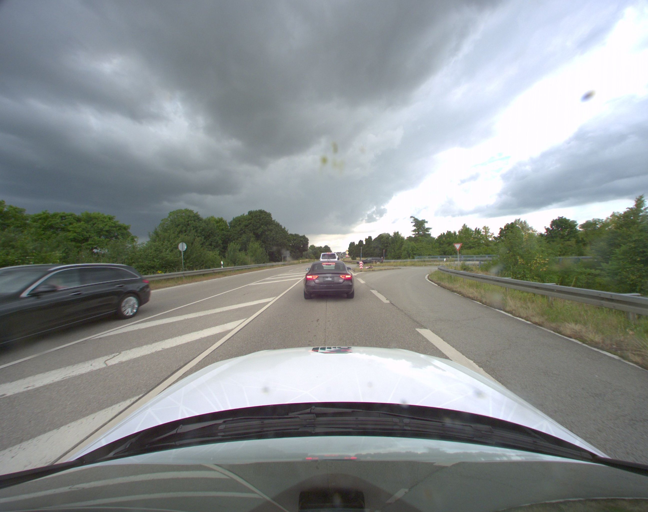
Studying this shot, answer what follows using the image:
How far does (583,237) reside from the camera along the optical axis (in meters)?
48.5

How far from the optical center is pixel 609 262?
40.5 feet

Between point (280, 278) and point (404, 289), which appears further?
point (280, 278)

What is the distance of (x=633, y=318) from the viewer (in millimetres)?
4561

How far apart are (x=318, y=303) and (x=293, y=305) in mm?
841

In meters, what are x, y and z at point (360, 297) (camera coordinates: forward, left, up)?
(9.01, -1.17, -1.56)

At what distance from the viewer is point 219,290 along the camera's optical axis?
38.7 feet

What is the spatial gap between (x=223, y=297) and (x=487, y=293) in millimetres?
9650

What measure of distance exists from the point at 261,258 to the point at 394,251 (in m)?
40.7

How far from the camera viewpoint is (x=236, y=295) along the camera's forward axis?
9.96 metres

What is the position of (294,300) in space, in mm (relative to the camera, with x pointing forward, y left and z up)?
(8538, 1200, -1607)

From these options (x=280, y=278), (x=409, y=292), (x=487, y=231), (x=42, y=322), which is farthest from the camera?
(x=487, y=231)

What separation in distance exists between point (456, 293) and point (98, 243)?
43083mm

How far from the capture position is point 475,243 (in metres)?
59.2

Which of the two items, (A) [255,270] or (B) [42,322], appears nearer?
(B) [42,322]

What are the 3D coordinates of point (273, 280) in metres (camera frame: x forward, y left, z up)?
(16.33, 3.73, -1.73)

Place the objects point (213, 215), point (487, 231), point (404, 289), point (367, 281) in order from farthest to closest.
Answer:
point (487, 231)
point (213, 215)
point (367, 281)
point (404, 289)

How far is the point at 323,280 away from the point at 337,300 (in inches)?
35.7

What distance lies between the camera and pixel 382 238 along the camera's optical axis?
254 ft

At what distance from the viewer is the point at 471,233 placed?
60.5 metres

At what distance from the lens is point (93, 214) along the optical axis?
121 ft

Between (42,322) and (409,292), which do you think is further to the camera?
(409,292)

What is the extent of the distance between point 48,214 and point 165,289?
40520 mm
